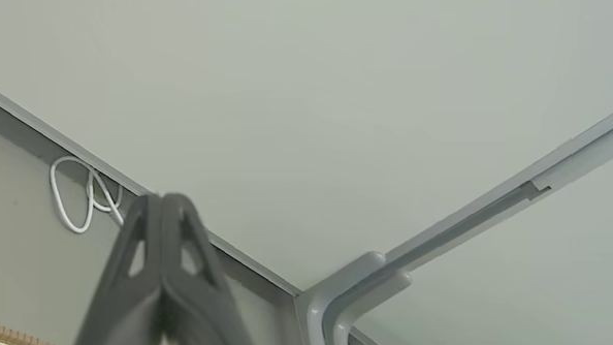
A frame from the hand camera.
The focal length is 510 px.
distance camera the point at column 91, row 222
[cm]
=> The depth is 74.8 cm.
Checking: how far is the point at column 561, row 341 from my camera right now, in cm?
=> 114.6 cm or so.
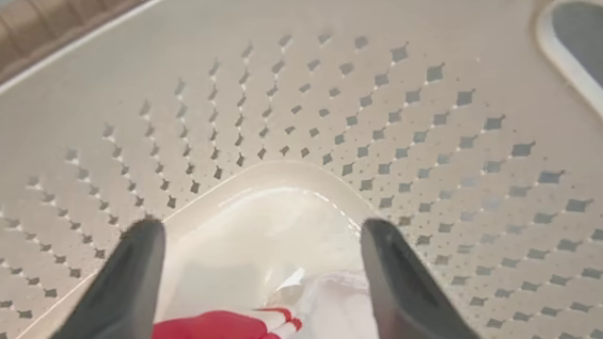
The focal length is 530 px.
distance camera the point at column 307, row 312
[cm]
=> The depth is 23.7 cm.
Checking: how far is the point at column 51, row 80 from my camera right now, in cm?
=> 12.7 cm or so.
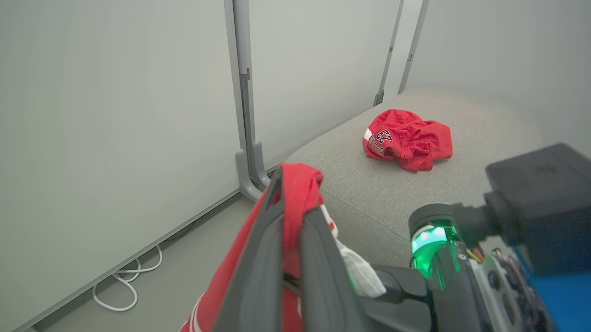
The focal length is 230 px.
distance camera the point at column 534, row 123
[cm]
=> The depth is 76.5 cm.
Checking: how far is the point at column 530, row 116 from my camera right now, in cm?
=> 80.8 cm or so.
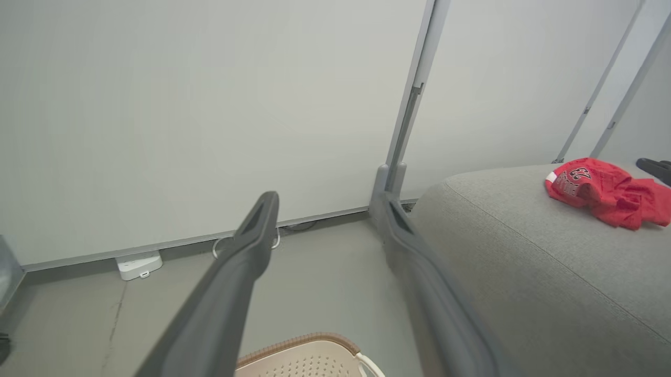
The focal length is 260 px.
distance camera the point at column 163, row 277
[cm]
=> The depth is 63.4 cm.
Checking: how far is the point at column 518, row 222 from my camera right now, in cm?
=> 43.5 cm or so.
